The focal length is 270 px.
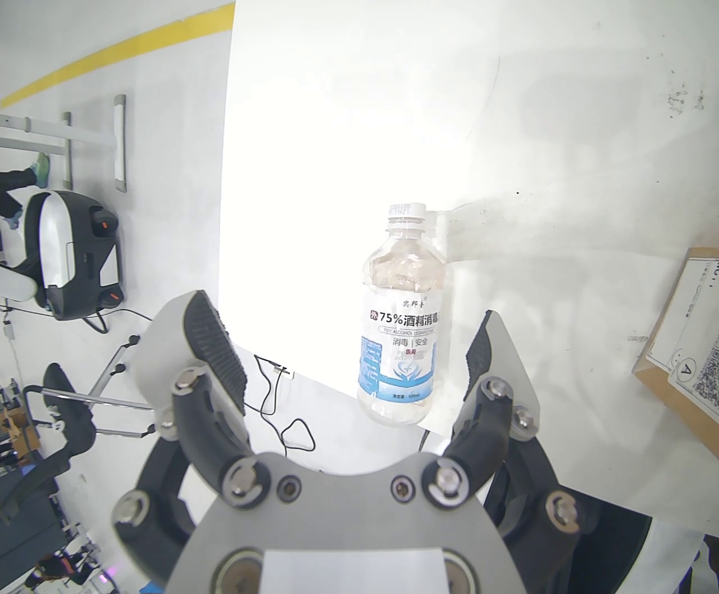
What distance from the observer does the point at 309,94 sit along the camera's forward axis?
0.258 meters

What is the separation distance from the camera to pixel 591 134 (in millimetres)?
176

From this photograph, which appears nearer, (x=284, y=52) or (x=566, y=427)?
(x=566, y=427)

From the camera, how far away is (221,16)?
94.8 centimetres

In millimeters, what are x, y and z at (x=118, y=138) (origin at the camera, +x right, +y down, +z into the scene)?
(-1206, -838, 1302)

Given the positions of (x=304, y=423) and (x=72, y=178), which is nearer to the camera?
(x=304, y=423)

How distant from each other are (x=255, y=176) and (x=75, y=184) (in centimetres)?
220.9

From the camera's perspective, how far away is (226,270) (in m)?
0.350

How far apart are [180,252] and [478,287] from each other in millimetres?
1430

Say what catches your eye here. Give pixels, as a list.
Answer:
- clear labelled bottle (399, 331)

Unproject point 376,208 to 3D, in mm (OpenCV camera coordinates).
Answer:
(25, -87, 253)

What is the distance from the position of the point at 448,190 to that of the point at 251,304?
0.849ft

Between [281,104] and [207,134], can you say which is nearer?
[281,104]

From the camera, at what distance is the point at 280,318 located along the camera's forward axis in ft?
1.076

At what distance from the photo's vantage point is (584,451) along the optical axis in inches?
8.44

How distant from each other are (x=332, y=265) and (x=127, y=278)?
5.880ft

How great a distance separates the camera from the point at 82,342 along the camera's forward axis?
1.928 meters

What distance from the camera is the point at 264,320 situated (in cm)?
33.9
